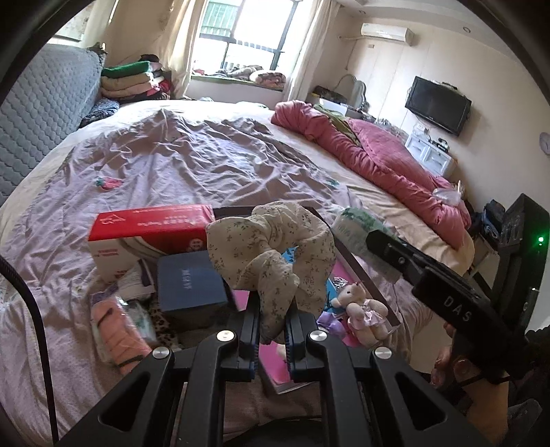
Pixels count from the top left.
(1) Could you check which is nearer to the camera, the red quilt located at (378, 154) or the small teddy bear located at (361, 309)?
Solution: Going with the small teddy bear.
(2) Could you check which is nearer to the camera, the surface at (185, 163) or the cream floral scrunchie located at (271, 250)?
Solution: Going with the cream floral scrunchie located at (271, 250).
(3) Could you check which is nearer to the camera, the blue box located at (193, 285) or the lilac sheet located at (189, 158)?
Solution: Going with the blue box.
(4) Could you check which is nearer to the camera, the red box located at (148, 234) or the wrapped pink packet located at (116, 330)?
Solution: Going with the wrapped pink packet.
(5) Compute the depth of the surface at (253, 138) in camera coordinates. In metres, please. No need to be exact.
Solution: I'd estimate 0.74 m.
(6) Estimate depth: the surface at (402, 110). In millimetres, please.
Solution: Its depth is about 1917 mm.
